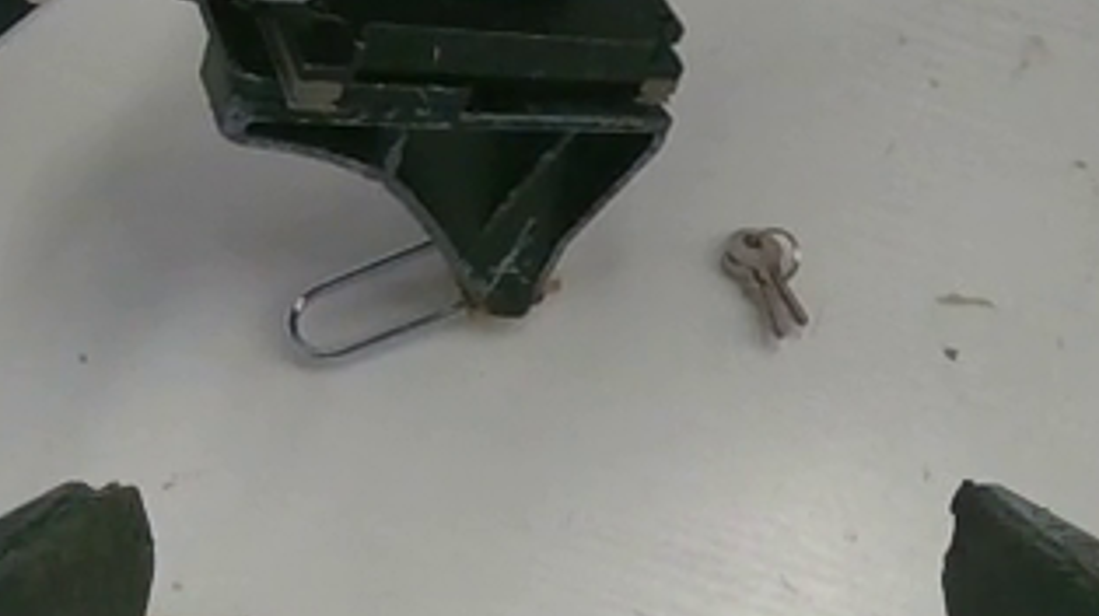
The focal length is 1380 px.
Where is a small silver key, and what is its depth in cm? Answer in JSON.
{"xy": [764, 253], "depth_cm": 37.6}
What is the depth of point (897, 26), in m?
0.409
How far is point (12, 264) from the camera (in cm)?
38.3
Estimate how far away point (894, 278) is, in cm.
37.6
